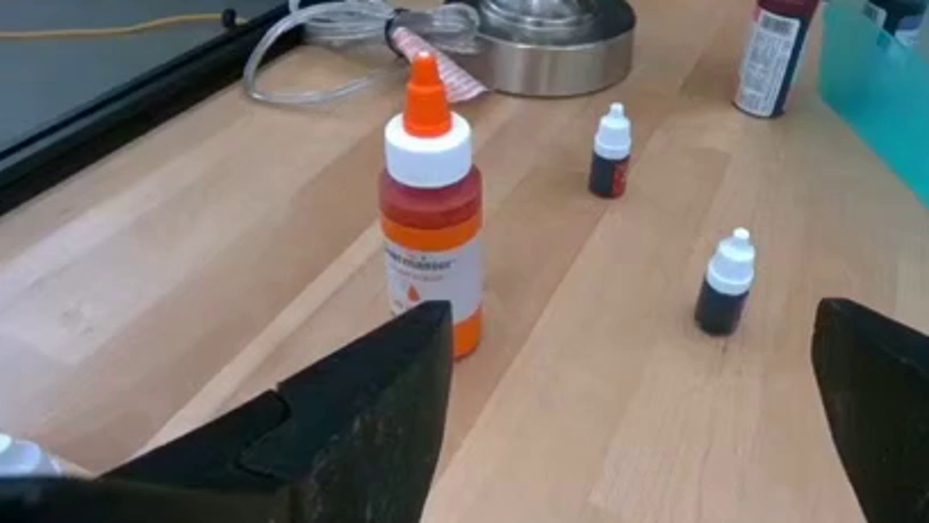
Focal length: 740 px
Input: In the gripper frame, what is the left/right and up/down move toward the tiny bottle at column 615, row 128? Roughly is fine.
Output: Right by 1cm / down by 3cm
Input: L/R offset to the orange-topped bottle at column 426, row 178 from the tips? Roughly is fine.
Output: Left by 6cm
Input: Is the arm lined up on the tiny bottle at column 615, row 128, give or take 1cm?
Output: No
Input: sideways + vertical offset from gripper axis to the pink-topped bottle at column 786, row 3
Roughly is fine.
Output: Right by 11cm / up by 2cm
